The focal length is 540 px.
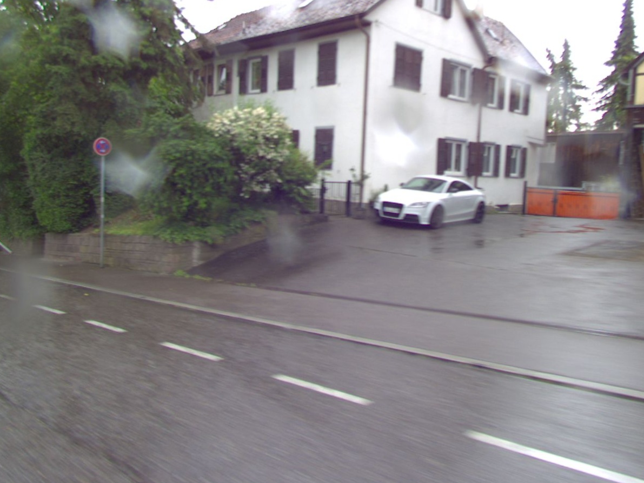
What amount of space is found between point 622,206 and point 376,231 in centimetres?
1222

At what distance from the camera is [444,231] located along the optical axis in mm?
13630

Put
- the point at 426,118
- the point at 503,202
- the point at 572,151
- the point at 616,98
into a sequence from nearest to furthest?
the point at 426,118, the point at 503,202, the point at 572,151, the point at 616,98

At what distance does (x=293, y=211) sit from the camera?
14308 millimetres

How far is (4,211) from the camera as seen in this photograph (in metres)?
19.2

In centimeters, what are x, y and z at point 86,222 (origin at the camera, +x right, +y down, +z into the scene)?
(-678, -56, 1586)

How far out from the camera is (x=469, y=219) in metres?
16.1

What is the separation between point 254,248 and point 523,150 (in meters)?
14.6

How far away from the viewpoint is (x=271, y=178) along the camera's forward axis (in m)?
12.9

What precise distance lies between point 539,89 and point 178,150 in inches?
697

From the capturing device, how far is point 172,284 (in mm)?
11858

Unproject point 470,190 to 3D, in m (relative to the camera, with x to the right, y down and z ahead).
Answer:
(4.34, -1.45, 15.51)

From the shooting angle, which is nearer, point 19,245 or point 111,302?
point 111,302

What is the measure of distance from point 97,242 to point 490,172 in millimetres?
14332

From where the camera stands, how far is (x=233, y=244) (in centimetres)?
1287

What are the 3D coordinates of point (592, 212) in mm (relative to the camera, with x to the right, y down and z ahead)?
(10934, -1116, 21347)

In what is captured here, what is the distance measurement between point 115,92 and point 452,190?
30.6ft

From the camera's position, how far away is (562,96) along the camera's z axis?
35286 millimetres

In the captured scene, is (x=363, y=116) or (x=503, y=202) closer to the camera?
(x=363, y=116)

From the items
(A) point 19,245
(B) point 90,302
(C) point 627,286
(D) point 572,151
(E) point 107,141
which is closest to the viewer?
(C) point 627,286

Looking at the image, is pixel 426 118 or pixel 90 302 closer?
pixel 90 302

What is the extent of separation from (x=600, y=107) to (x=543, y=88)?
12.1 meters

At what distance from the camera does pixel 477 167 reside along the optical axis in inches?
785
